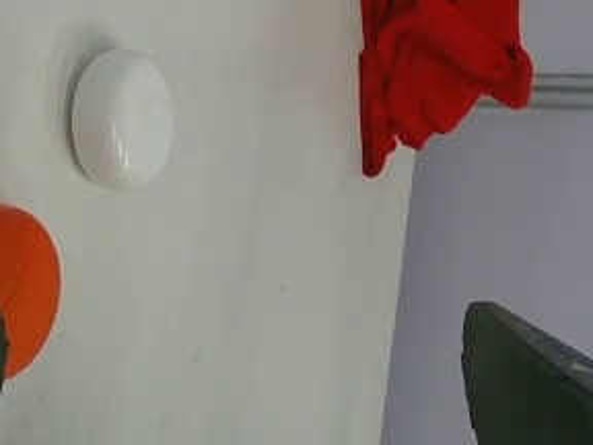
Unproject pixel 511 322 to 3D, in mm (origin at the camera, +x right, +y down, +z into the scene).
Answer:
(33, 16, 128)

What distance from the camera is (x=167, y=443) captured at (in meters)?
0.354

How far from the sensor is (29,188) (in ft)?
0.802

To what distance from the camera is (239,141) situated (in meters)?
0.408

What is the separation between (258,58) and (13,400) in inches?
9.41

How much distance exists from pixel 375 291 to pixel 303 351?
8.77 inches

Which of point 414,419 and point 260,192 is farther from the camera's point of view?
point 414,419

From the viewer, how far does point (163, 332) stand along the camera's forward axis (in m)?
0.343

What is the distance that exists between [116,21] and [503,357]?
0.683 ft

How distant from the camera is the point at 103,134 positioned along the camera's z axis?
0.258 m

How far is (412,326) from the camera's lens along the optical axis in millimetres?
918

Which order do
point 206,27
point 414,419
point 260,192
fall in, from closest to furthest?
point 206,27
point 260,192
point 414,419

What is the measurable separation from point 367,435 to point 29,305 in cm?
60.4

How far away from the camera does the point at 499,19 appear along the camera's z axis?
628 mm

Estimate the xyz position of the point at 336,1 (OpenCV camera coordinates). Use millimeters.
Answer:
(27, -153, 558)

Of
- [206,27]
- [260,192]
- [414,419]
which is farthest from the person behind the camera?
[414,419]

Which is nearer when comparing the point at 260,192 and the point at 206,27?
the point at 206,27

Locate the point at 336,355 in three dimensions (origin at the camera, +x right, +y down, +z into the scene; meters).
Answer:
(0.030, 0.104, 0.634)

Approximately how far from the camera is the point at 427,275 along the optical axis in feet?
3.041

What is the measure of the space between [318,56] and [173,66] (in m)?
0.208

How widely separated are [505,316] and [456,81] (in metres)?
0.538

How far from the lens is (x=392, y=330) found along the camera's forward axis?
2.791 ft
